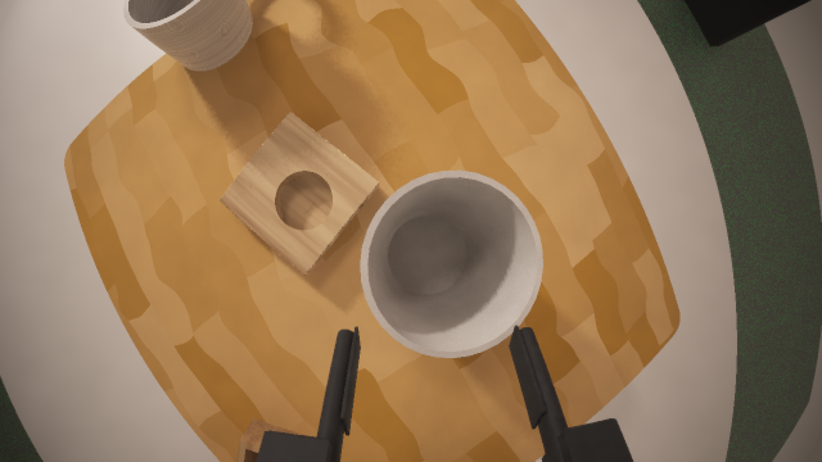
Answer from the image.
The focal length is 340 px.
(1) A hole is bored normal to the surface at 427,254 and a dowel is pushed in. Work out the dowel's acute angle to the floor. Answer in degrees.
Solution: 90 deg
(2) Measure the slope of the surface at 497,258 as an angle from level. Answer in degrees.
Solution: 81 deg
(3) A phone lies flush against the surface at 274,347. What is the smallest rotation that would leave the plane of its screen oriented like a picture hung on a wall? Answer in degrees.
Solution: 90 deg
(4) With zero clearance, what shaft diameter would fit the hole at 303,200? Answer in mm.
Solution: 35mm
